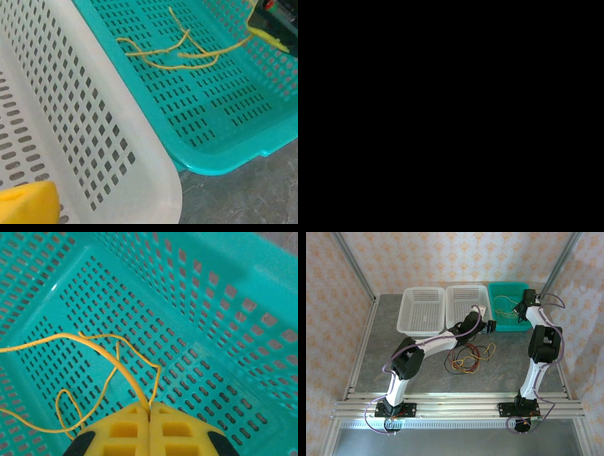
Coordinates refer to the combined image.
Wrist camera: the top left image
I need to move sideways to line up with the glossy white basket at [109, 143], and the move is 0.047m left.
The glossy white basket at [109, 143] lies ahead of the gripper tips, along the gripper axis, by 0.097m.
